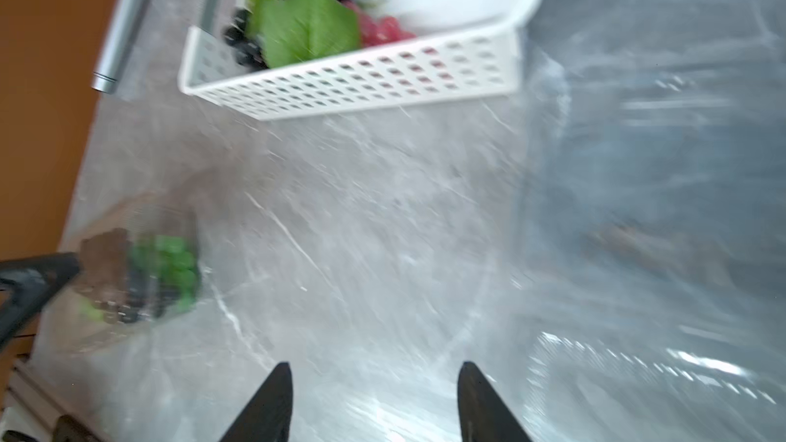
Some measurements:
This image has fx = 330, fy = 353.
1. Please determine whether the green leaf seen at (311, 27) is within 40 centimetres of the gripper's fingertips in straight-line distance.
yes
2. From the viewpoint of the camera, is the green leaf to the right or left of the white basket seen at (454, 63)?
left
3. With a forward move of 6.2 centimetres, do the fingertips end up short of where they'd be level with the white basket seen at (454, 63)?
yes
